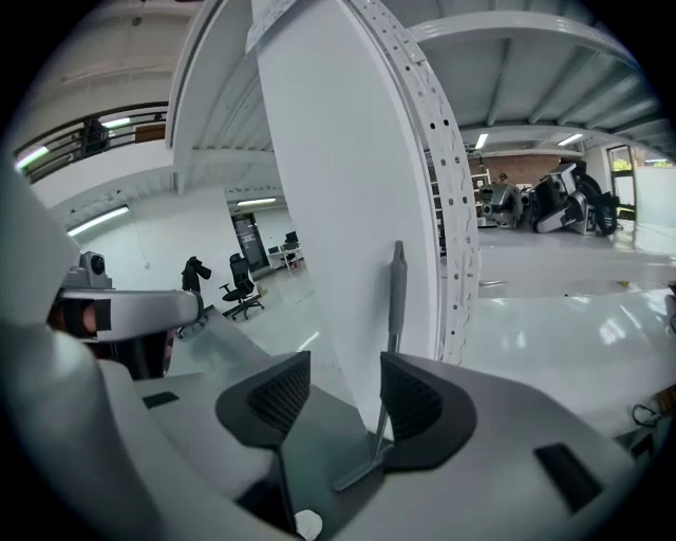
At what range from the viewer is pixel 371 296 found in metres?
0.247

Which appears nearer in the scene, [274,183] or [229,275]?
[229,275]

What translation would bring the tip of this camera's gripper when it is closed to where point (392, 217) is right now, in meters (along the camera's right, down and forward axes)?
(0.066, -0.122, 0.075)

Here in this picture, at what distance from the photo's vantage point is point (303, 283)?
3641 mm

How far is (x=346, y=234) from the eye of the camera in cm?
22.6

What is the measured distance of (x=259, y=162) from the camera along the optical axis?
88.23 inches

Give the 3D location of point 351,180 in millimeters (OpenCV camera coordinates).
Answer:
(10, -122, 189)

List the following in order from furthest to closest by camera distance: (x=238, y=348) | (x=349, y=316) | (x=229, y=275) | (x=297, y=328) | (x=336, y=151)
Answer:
(x=229, y=275) > (x=297, y=328) > (x=238, y=348) > (x=349, y=316) > (x=336, y=151)

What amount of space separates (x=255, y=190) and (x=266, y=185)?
0.381 meters

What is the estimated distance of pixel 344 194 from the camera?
0.665ft

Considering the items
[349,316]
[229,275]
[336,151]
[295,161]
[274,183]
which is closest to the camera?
[336,151]

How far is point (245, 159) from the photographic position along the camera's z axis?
2.015 m

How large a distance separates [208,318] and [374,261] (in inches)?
121.91

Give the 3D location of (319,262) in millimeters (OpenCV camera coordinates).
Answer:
(-42, -20, 277)

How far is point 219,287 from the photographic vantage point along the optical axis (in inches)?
97.24

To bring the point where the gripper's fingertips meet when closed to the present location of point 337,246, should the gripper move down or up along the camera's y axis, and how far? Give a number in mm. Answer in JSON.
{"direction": "up", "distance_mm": 96}

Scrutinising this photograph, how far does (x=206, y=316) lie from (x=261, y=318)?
106.4 cm

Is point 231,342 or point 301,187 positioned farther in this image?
point 231,342

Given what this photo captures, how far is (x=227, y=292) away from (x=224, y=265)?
553 millimetres

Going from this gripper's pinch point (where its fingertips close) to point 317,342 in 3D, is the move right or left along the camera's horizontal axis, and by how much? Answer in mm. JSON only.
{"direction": "left", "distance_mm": 279}

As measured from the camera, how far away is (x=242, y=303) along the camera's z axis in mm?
2754

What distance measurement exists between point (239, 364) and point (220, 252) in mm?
2609

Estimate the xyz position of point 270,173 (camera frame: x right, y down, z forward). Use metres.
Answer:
(-1.701, -2.353, 3.176)

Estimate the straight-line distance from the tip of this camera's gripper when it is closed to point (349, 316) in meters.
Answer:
0.186

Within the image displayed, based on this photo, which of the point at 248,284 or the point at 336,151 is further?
the point at 248,284

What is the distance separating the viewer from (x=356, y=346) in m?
0.313

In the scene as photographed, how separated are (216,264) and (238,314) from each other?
110.2cm
